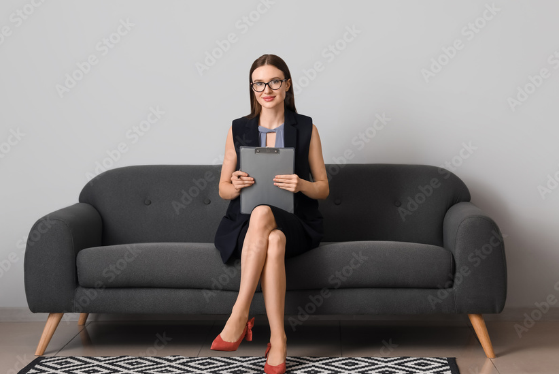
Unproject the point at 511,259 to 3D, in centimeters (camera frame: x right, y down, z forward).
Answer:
(126, 39, 331)

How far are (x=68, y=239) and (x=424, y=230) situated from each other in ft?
5.66

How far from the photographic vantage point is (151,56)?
335cm

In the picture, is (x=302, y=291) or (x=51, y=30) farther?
(x=51, y=30)

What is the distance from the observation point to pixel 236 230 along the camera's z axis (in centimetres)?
259

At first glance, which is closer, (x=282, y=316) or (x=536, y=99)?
(x=282, y=316)

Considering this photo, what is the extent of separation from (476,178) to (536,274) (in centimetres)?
61

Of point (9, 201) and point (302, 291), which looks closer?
point (302, 291)

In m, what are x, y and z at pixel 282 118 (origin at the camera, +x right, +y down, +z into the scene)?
(0.01, -0.32, 2.80)

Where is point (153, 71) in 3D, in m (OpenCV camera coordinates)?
(-0.71, -0.65, 3.36)

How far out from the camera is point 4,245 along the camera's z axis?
3.42m

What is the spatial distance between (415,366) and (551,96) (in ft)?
5.56

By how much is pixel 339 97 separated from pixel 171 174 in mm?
1016

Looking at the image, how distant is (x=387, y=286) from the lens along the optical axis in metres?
2.60

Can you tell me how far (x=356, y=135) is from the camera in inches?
132

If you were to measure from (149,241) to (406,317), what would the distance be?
1435 mm

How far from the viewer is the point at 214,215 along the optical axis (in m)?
3.16

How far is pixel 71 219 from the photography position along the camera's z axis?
2.74 metres

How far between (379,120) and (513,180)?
80 cm

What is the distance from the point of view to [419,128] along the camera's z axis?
130 inches

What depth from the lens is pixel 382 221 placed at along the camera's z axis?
123 inches
